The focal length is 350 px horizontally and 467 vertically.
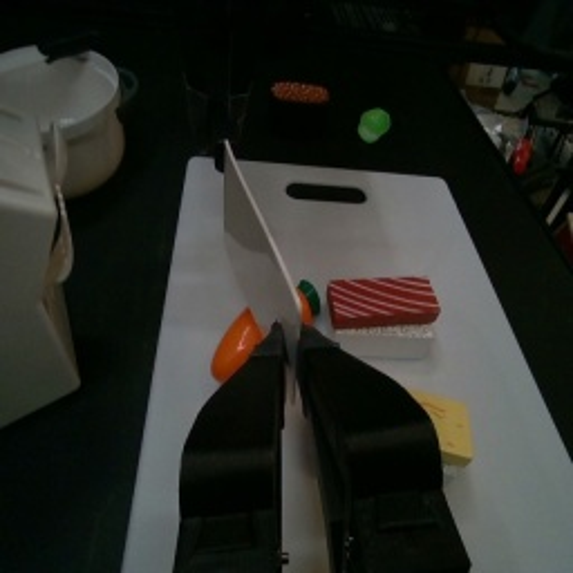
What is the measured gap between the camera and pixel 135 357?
0.815ft

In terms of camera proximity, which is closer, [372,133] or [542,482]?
[542,482]

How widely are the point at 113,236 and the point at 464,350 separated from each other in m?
0.31

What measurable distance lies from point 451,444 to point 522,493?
7.1 cm

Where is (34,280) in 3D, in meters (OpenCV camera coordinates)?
(-0.128, -0.003, 0.175)

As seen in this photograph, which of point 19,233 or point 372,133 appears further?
point 372,133

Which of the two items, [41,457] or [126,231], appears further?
[126,231]

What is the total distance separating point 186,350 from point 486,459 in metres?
0.21

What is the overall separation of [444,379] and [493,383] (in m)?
0.04

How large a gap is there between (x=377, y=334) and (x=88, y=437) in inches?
7.83

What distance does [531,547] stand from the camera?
0.676 ft

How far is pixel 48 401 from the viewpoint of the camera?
8.65 inches

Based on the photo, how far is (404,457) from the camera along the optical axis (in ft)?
0.23

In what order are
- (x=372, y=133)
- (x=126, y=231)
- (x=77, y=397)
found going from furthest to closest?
(x=372, y=133) → (x=126, y=231) → (x=77, y=397)

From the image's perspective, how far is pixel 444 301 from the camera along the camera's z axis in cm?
31.0

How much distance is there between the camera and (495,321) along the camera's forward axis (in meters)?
0.30

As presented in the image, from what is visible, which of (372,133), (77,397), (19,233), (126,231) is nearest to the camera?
(19,233)

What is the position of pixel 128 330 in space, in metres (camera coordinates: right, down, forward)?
(-0.118, 0.023, 0.259)

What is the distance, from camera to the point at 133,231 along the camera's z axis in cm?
31.8

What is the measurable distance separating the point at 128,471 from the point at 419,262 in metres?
0.27

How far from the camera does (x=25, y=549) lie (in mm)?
182

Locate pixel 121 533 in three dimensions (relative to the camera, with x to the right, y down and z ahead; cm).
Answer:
(-9.0, 10.1, 19.0)

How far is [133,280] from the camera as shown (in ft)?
0.94
